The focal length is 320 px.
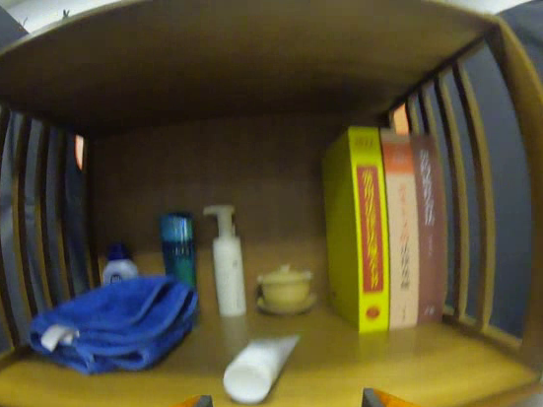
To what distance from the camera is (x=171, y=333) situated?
330 mm

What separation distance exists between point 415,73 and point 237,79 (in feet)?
0.815

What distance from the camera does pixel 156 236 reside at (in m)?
0.547

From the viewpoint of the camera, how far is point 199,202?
0.554m

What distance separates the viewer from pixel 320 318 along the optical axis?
0.427 m

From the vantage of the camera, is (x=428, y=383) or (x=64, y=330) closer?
(x=428, y=383)

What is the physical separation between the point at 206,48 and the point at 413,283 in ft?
1.359

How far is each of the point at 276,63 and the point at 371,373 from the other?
0.426 metres

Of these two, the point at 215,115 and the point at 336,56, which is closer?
the point at 336,56

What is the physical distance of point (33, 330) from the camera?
281 millimetres

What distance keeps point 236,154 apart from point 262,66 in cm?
20.8

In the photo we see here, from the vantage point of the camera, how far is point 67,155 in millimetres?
490

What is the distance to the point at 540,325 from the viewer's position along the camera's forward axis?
0.618 feet

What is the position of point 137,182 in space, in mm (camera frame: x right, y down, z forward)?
(-243, -53, 558)

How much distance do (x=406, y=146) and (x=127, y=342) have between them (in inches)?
16.69

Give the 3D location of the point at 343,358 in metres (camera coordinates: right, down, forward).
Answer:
(0.075, 0.180, 0.290)

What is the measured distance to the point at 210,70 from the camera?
1.290ft

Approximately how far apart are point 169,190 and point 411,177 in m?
0.394

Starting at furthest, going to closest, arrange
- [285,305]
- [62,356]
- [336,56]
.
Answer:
1. [285,305]
2. [336,56]
3. [62,356]

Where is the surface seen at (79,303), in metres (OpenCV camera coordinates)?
(-0.247, 0.128, 0.339)

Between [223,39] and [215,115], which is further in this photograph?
[215,115]

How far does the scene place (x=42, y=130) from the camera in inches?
16.12

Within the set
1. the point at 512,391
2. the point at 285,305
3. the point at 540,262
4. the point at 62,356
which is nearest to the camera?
the point at 512,391
